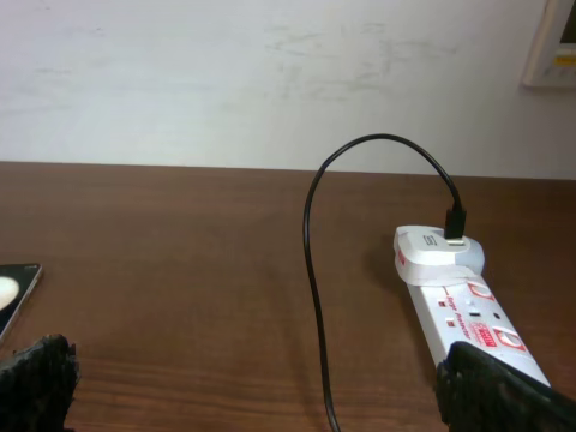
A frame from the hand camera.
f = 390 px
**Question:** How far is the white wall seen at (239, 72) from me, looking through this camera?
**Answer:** It's roughly 0.55m from the lens.

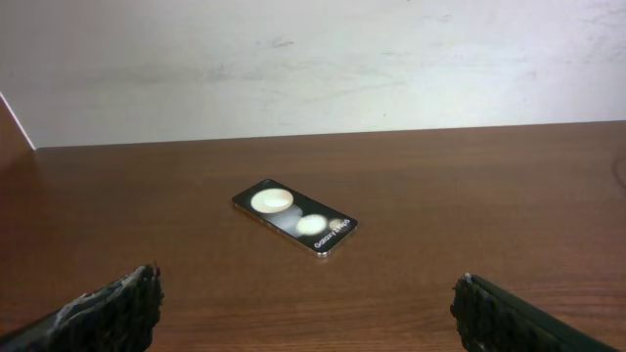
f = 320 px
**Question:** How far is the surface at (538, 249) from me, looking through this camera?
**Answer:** It's roughly 0.33m from the lens.

